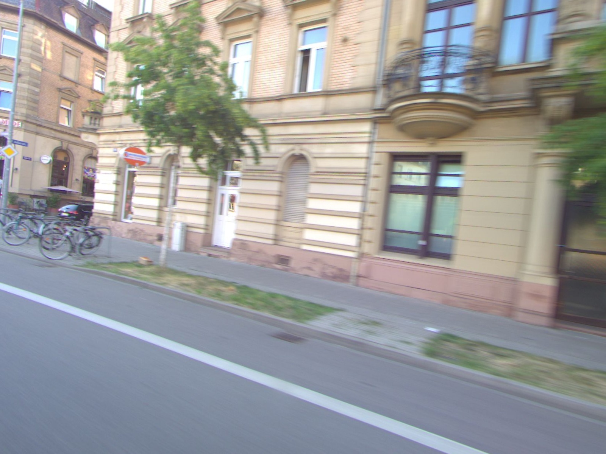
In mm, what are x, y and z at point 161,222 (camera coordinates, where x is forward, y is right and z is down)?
(15161, -5677, -174)

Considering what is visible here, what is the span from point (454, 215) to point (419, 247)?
116 cm

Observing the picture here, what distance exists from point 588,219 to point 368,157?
517cm

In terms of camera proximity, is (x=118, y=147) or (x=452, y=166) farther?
(x=118, y=147)

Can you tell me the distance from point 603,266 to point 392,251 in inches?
177

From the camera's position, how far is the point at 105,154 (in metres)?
17.3

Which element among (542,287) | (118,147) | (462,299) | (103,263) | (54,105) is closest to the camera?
(542,287)

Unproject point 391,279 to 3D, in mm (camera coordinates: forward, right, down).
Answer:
(9453, 2262, 1281)

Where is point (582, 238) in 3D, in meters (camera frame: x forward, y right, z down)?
(7.69, 5.88, 0.23)

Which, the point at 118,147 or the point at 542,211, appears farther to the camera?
the point at 118,147

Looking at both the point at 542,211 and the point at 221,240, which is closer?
the point at 542,211

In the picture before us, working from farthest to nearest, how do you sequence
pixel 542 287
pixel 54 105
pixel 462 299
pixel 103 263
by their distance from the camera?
pixel 54 105, pixel 103 263, pixel 462 299, pixel 542 287

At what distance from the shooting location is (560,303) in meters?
7.84

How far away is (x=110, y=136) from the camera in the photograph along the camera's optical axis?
17163 mm

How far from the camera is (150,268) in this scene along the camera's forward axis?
32.1ft

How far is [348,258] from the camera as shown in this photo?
10.3m

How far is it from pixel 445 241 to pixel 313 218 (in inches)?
149

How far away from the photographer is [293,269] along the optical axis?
439 inches

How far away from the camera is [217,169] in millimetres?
11519

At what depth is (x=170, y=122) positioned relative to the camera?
9508 mm

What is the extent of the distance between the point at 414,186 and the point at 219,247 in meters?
7.33

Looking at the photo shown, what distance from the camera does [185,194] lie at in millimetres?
14204

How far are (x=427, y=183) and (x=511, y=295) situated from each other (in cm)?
318
